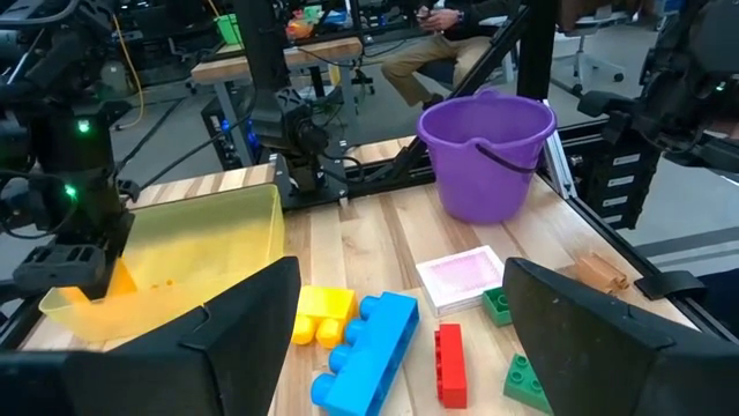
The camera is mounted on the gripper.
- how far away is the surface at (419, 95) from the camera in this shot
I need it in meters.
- About 2.530 m.
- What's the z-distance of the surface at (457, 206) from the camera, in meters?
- About 0.499 m.
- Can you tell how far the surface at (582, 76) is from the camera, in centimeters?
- About 316.5 cm.
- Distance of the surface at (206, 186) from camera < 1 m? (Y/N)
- Y.
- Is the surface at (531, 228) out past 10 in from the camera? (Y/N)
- Y.
